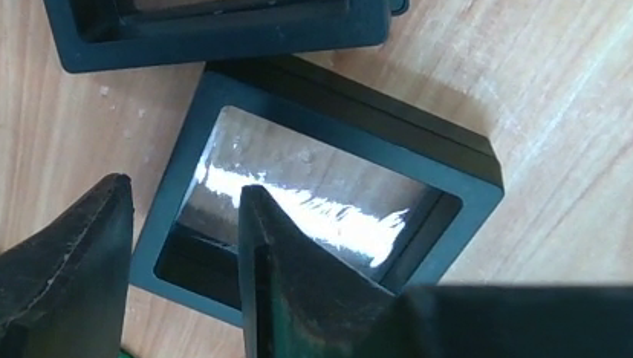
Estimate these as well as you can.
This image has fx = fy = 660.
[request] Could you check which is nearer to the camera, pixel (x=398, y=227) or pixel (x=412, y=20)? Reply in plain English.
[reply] Pixel (x=412, y=20), I think.
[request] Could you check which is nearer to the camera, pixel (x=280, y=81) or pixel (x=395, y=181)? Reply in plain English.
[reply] Pixel (x=280, y=81), I think.
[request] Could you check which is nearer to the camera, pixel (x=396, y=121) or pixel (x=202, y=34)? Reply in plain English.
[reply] Pixel (x=202, y=34), I think.
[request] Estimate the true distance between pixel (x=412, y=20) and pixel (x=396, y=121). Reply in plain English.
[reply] ~1 inch
